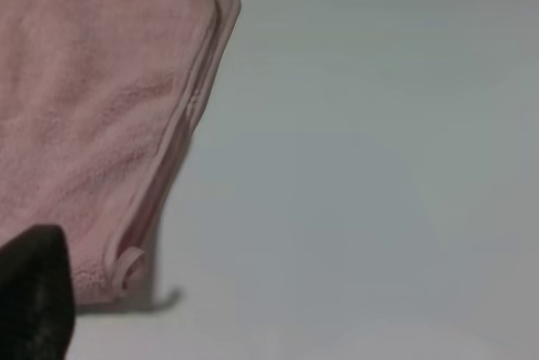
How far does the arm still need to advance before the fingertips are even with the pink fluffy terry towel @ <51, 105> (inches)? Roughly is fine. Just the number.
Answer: 13
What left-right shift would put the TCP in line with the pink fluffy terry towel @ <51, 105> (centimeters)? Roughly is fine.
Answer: left 18
